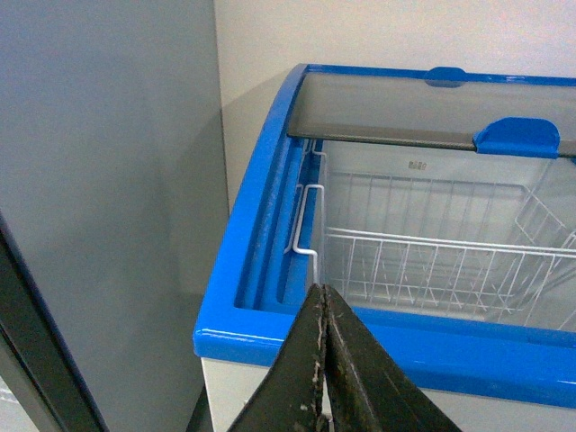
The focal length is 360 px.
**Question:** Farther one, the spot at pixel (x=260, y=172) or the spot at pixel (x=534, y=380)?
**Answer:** spot at pixel (x=260, y=172)

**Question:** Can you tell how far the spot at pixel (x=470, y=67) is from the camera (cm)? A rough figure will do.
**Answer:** 66

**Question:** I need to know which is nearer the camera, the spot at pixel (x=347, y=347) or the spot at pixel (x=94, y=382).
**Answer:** spot at pixel (x=347, y=347)

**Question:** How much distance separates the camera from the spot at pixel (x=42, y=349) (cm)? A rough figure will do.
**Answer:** 36

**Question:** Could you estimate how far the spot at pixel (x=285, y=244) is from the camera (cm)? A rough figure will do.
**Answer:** 32

